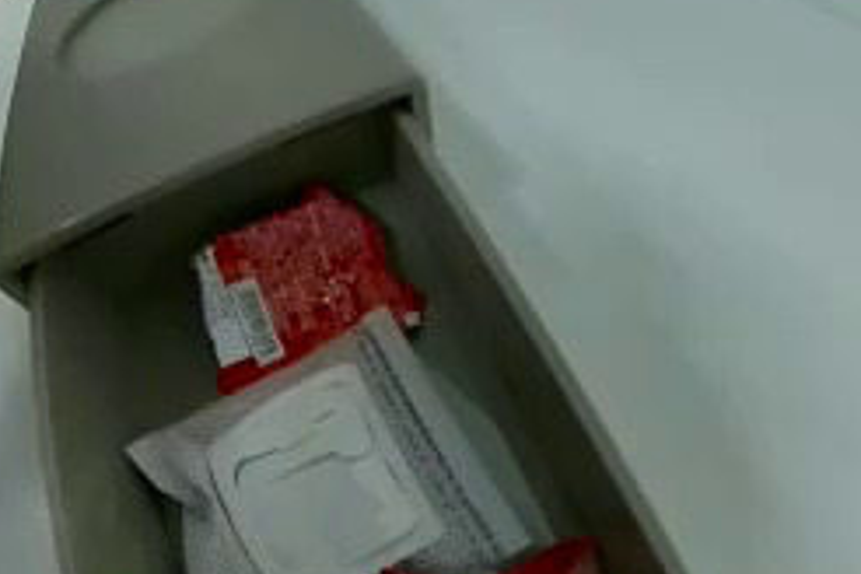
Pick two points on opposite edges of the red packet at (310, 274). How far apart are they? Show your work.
Actual span: about 5.7 cm
Edge pixels: (205, 315), (388, 245)
Span in pixels = sqrt((388 - 205)^2 + (315 - 245)^2) = 196 px
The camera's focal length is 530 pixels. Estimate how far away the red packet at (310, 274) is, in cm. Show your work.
Depth = focal length * actual span / span in pixels = 530 * 5.7 / 196 = 15.4 cm
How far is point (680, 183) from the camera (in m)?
0.18
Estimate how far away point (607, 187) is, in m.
0.18
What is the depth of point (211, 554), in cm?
11.8
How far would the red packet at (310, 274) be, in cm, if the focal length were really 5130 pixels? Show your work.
Depth = focal length * actual span / span in pixels = 5130 * 5.7 / 196 = 149.2 cm
